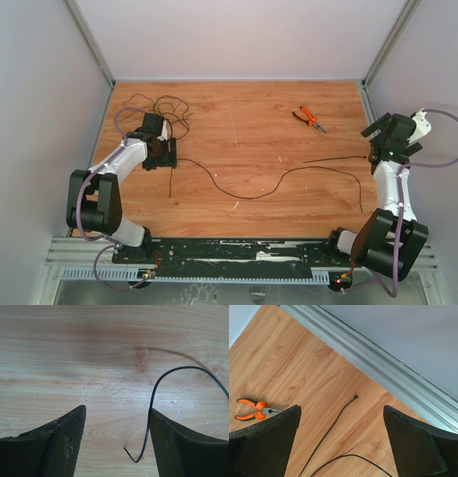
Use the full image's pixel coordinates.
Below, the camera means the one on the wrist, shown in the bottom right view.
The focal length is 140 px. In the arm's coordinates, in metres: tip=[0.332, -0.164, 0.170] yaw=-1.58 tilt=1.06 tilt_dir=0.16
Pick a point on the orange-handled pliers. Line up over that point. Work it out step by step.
Orange-handled pliers: at (259, 407)
Spot straight below the gripper: (360, 411)
Gap right in the picture: about -0.246 m
Gap up in the picture: about 0.010 m
Picture right, in the arm's axes = (cos(yaw), sin(yaw)) = (cos(-1.58), sin(-1.58)) = (-0.009, -1.000)
Picture up, in the arm's axes = (-sin(yaw), cos(yaw)) = (1.000, -0.009)
Move = gap right * picture right + gap up * picture up = -0.246 * (-0.009, -1.000) + 0.010 * (1.000, -0.009) = (0.012, 0.246) m
Target = tip + move = (0.332, -0.164) + (0.012, 0.246) = (0.344, 0.082) m
Length of the move = sqrt(0.012^2 + 0.246^2) = 0.246 m
Lined up already (within 0.02 m)? 0.246 >= 0.02, so no
